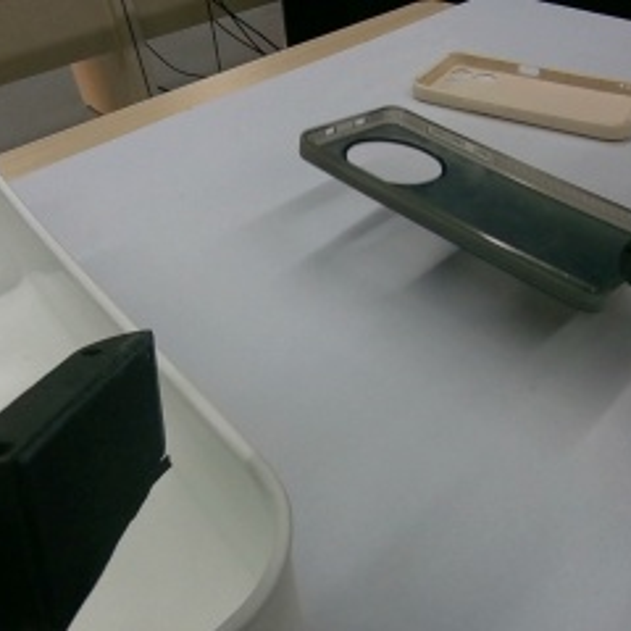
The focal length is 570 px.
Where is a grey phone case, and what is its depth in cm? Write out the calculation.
Pixel: (482, 209)
Edges: (313, 129), (620, 266)
Size in pixels = sqrt((620 - 313)**2 + (266 - 129)**2) = 336 px
Real size ~ 15.3 cm
Depth = focal length * real size / size in pixels = 570 * 15.3 / 336 = 26.0 cm
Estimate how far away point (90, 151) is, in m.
0.408
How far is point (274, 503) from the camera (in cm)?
10.3
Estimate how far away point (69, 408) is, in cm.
6.9
